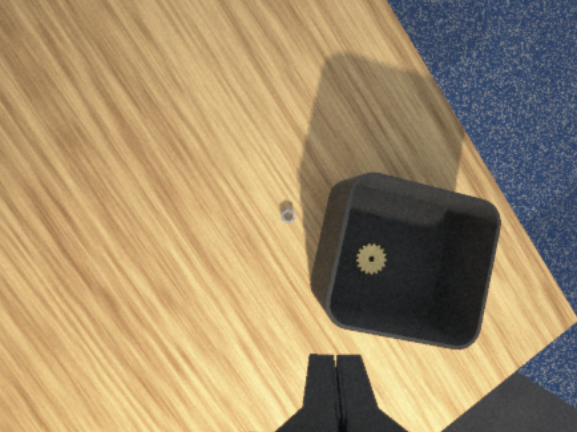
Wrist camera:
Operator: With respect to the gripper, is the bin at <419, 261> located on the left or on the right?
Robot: Right for the bin at <419, 261>.
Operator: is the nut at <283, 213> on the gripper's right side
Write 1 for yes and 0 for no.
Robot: 0
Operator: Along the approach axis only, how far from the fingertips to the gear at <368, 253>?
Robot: 21.0 centimeters from the fingertips.
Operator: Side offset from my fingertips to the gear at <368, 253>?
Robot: Should be 5.6 centimeters right.
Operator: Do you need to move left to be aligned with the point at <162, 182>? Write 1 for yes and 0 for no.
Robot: 1
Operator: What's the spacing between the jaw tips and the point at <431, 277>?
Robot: Around 27.7 centimeters, I'd say.
